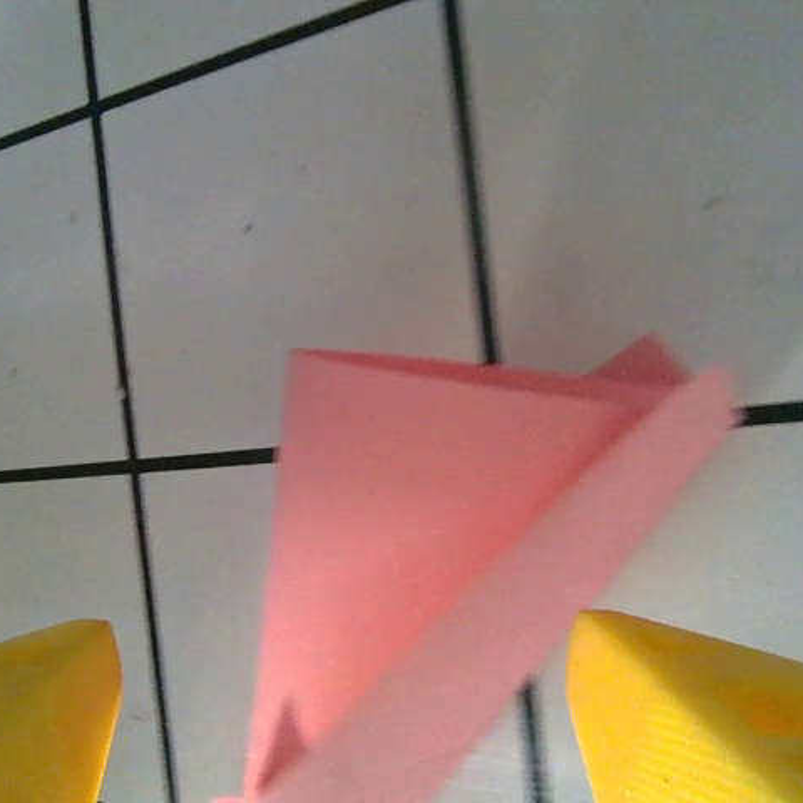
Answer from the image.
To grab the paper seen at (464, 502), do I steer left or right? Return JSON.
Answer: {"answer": "right"}
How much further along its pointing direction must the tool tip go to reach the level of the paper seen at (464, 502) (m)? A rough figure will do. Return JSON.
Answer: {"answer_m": 0.04}
